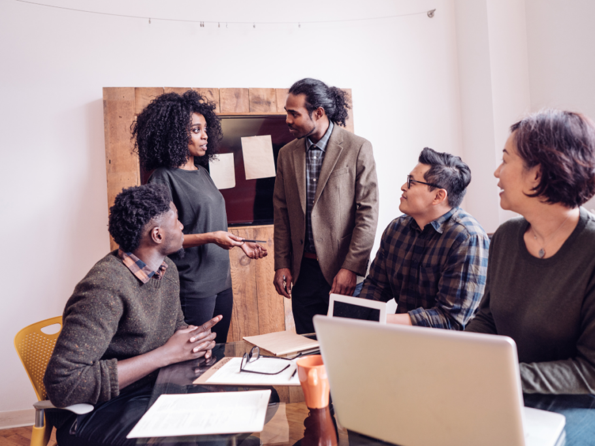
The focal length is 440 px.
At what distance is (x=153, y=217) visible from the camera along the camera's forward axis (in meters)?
1.46

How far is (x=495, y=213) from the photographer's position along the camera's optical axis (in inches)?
122

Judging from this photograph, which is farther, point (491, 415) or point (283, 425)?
point (283, 425)

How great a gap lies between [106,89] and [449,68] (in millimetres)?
2452

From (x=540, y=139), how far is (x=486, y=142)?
2287mm

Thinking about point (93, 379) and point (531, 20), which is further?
point (531, 20)

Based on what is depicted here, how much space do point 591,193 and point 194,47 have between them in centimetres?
261

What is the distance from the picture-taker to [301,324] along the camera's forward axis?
209 cm

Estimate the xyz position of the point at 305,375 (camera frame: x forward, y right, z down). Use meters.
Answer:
(0.98, 0.02, 0.34)

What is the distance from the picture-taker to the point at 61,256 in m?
2.77

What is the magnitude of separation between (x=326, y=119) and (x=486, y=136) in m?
1.65

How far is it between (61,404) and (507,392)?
1016 millimetres

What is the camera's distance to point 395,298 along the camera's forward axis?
173 centimetres

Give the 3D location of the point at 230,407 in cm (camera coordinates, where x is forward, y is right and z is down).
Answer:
(99, -15, 41)

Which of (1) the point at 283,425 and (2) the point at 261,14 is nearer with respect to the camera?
(1) the point at 283,425

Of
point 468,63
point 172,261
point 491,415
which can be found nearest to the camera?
point 491,415

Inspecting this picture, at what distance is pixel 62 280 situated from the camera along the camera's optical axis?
278 centimetres

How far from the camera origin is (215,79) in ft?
9.77

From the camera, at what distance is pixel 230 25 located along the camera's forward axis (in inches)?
118

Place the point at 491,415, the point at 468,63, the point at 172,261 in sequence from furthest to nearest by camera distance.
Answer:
the point at 468,63
the point at 172,261
the point at 491,415

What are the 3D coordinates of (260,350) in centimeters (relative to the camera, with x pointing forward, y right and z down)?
(138, -11, 40)

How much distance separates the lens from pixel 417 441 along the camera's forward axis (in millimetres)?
736

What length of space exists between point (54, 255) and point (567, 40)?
137 inches
